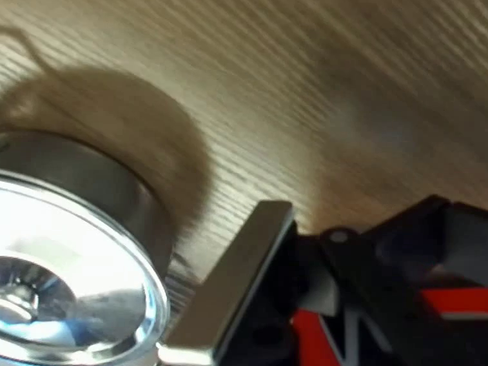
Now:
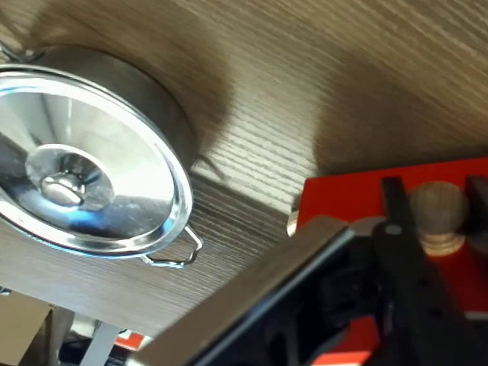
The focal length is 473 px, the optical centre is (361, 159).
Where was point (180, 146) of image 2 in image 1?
[154, 243]
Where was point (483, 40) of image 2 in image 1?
out of view
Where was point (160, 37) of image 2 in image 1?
[145, 128]
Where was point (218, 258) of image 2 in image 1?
hidden
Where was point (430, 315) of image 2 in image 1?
on the gripper
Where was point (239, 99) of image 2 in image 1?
[227, 197]
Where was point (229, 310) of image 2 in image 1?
on the gripper
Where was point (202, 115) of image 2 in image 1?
[181, 210]
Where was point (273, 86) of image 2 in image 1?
[269, 189]
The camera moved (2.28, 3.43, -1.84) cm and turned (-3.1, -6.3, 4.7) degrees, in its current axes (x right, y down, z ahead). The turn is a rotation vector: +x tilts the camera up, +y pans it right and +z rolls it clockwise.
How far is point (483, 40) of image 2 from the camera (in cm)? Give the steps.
Same point in image 1: out of view, so can't triangulate
Depth by eye ≈ 18.3 cm
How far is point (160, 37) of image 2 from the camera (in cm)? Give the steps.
Same point in image 1: (145, 128)
Lens distortion: small
Without the rotation = (145, 128) rotated by (3.1, 6.3, -4.7) degrees = (202, 119)
Parallax in y = 119 - 37 = 82 px
Pixels from centre = 119 - 159 = -40 px
Depth = (focal length · move down - pixels from centre · move ahead) / parallax = (473 · 3.43 - (-40) · (-1.84)) / 82 = (1622.39 - 73.6) / 82 = 1548.79 / 82 = 18.9 cm
